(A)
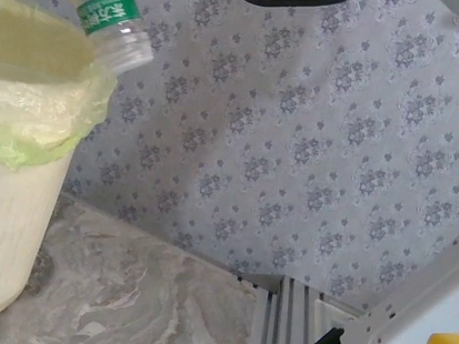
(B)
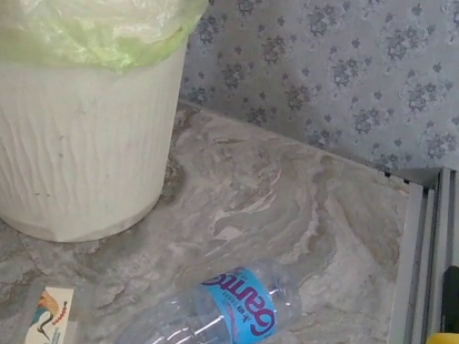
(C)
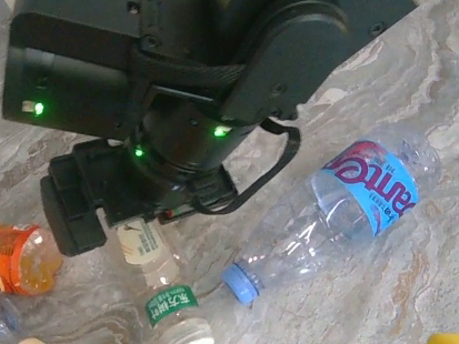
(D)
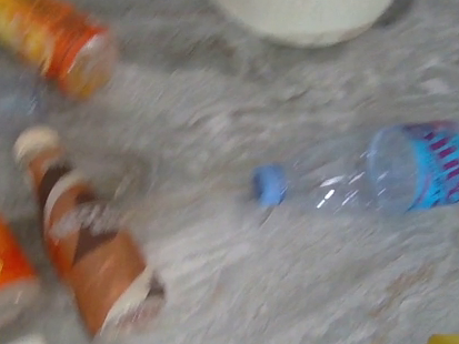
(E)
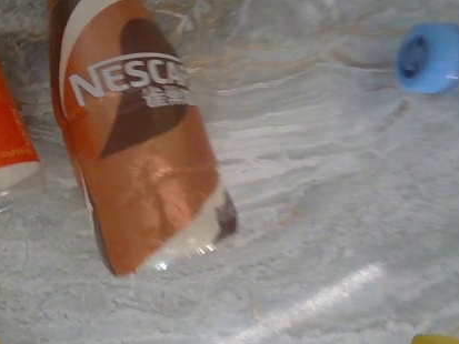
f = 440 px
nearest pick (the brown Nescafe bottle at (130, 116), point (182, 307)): the brown Nescafe bottle at (130, 116)
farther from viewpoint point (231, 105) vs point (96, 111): point (231, 105)
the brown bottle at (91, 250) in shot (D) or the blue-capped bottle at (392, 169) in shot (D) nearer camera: the brown bottle
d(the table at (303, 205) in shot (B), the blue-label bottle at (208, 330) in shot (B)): 0.27 metres
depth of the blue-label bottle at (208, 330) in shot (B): 0.36 metres
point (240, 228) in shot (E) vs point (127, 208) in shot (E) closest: point (127, 208) in shot (E)
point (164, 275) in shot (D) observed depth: 0.32 metres
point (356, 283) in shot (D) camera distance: 0.35 metres
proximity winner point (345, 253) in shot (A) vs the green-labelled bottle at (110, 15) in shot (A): the green-labelled bottle at (110, 15) in shot (A)
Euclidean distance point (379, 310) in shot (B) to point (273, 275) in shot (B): 0.15 metres
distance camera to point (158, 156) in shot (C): 0.24 metres
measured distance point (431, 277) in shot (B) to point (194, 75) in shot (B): 0.50 metres
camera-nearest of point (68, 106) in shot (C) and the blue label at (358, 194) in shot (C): point (68, 106) in shot (C)
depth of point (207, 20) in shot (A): 0.66 metres
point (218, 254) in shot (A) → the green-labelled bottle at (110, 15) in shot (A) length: 0.58 metres
